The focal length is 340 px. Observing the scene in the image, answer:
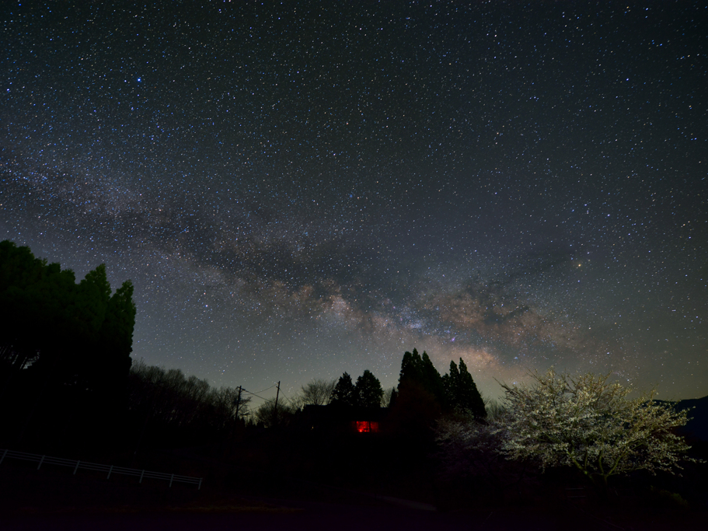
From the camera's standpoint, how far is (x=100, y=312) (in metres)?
29.9

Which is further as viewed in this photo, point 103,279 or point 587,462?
point 103,279

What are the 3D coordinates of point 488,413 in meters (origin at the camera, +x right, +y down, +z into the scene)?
(23.00, 25.55, 59.20)

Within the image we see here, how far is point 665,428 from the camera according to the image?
19578 mm

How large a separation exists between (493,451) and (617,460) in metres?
10.2

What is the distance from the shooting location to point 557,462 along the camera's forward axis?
66.5 ft

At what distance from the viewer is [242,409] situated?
6836 centimetres

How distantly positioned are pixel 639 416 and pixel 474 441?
1467 centimetres

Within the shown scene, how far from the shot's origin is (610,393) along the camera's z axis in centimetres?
2039

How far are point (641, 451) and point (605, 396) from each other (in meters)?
3.26

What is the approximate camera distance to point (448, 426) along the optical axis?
36.9 m

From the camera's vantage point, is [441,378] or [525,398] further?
[441,378]

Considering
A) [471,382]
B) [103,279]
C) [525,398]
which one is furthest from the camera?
[471,382]

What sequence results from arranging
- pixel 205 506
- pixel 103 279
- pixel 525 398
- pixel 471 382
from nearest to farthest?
pixel 205 506
pixel 525 398
pixel 103 279
pixel 471 382

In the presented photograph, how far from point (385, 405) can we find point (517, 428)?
51275 mm

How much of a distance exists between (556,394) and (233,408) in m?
66.3

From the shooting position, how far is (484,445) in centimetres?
2853

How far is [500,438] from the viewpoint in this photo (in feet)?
83.7

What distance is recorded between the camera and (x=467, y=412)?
5328 centimetres

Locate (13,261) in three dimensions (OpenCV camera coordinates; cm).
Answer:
(-2881, -32, 2721)

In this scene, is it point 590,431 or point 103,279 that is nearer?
point 590,431

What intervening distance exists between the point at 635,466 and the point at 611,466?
1160 mm

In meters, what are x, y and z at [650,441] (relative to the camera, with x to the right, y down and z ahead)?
(16.25, 9.69, 19.31)
